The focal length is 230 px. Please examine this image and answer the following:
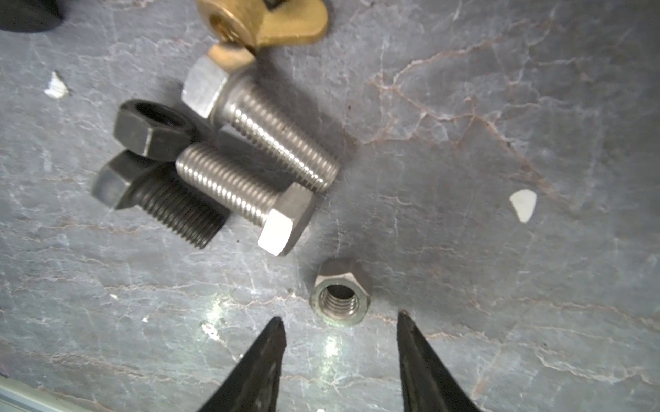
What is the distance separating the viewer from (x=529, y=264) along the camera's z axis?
94 millimetres

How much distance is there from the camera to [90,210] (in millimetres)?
113

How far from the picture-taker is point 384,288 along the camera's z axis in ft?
0.345

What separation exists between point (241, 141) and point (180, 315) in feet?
0.323

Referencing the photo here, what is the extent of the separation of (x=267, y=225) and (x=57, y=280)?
0.147 m

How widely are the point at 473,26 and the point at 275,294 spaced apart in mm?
126

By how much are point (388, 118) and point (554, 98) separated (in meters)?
0.053

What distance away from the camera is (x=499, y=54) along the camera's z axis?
0.244ft

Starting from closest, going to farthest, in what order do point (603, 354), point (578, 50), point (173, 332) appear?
point (578, 50) < point (603, 354) < point (173, 332)

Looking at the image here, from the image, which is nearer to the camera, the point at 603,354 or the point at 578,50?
the point at 578,50

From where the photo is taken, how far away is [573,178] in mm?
82

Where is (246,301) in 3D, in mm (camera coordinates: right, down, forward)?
(-44, 48, 117)

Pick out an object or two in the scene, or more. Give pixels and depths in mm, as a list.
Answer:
- table (500,320): 103 mm
- silver nut (339,292): 106 mm
- screws (232,185): 83 mm

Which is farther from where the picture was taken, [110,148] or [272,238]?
[110,148]

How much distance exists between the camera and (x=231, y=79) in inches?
2.58

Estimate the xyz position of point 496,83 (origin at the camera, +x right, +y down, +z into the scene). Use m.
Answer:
(0.054, -0.036, 0.077)

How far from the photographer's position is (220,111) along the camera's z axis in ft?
0.228

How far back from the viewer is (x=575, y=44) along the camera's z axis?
71 mm
